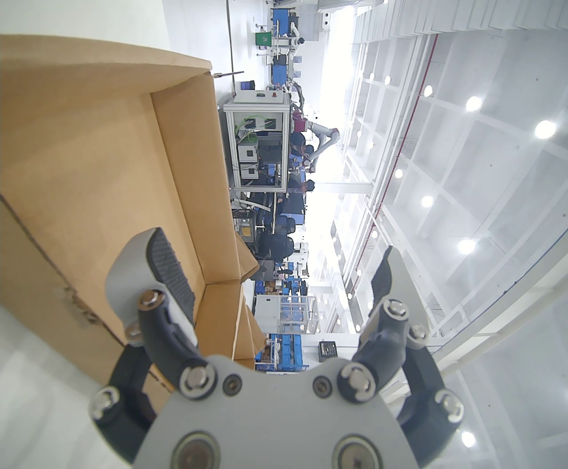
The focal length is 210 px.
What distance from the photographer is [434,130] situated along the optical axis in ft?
9.095

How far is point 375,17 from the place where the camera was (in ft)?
11.046

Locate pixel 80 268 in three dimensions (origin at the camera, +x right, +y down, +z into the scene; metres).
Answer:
(-0.130, 0.021, 0.135)

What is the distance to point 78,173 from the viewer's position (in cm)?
13.1

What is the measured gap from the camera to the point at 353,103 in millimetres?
4681

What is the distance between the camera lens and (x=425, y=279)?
9.081ft

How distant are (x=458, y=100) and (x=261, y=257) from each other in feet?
11.716

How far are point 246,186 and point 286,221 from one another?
3.161 ft

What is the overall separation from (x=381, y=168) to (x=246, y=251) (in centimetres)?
403.8

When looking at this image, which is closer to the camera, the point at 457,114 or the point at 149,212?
the point at 149,212

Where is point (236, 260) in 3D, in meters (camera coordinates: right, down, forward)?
(-0.068, 0.039, 0.362)

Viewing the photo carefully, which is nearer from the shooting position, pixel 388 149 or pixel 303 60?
pixel 388 149

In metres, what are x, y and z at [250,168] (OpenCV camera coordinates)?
(-0.384, -0.991, 3.079)

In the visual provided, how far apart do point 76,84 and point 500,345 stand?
123.69 inches

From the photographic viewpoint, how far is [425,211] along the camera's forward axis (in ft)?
9.728

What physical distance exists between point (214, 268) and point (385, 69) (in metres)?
4.977

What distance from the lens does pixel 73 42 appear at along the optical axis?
0.060 metres

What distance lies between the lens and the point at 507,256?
1771 millimetres

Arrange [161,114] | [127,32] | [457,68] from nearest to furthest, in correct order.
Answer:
[127,32] → [161,114] → [457,68]

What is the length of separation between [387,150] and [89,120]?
4210 mm

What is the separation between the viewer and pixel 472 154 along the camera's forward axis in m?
2.224

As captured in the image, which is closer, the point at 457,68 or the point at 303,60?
the point at 457,68

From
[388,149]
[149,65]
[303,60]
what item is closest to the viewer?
[149,65]
